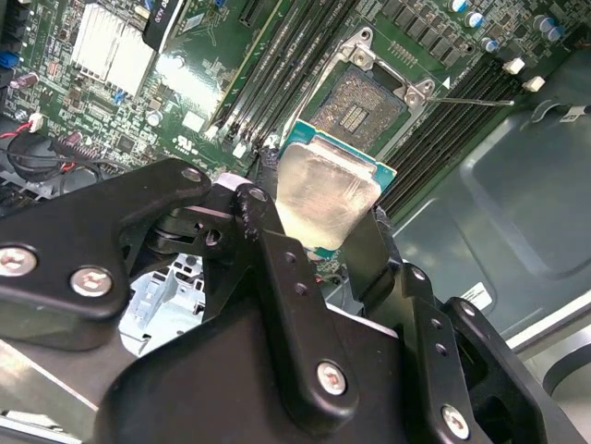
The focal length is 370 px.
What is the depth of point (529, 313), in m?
0.176
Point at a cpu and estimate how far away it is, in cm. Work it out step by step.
Pixel: (328, 191)
Edge pixels: (277, 169), (362, 215)
Size in the image = sqrt((362 - 277)**2 + (215 - 169)**2) = 97 px
True size ~ 4.0 cm
Distance = focal length * true size / size in the image = 370 * 4.0 / 97 = 15.3 cm
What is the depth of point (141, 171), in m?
0.094
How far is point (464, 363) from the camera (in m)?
0.105
